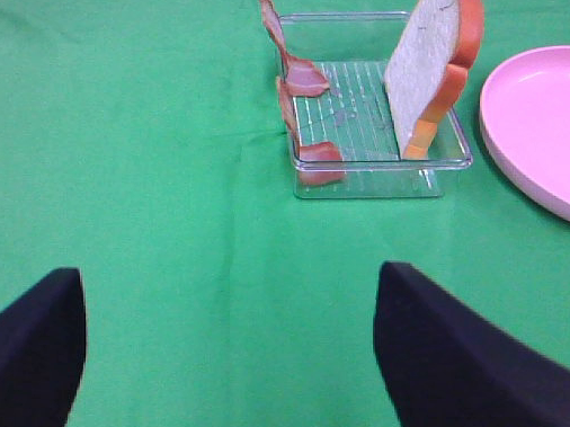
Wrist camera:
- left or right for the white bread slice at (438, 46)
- Right for the white bread slice at (438, 46).
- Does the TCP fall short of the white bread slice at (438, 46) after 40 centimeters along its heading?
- no
